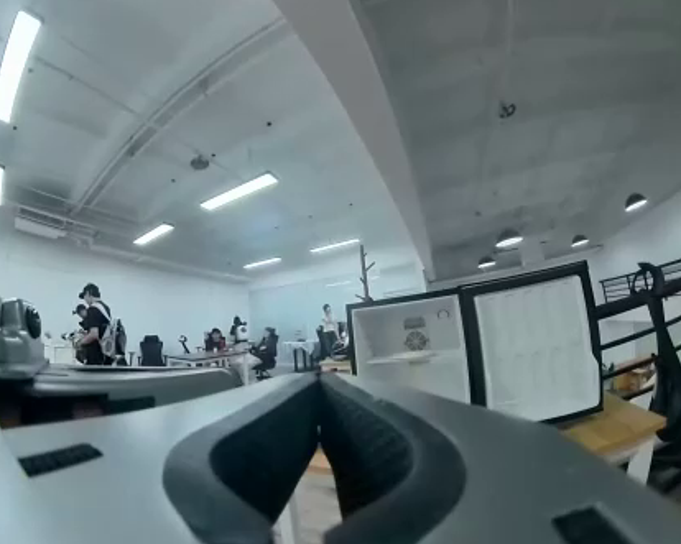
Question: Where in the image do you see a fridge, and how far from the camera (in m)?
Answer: (x=416, y=329), 1.0 metres

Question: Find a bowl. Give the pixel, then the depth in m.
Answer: not in the image

